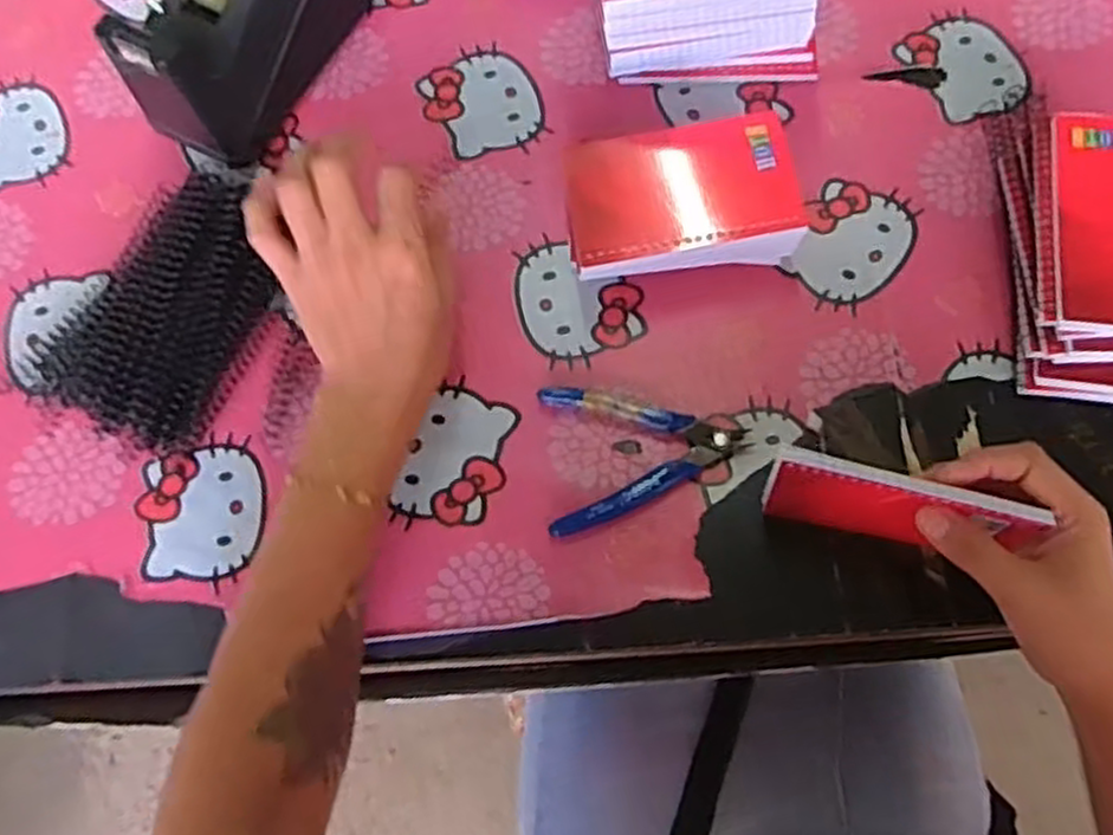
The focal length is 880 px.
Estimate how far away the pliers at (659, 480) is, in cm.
50.8
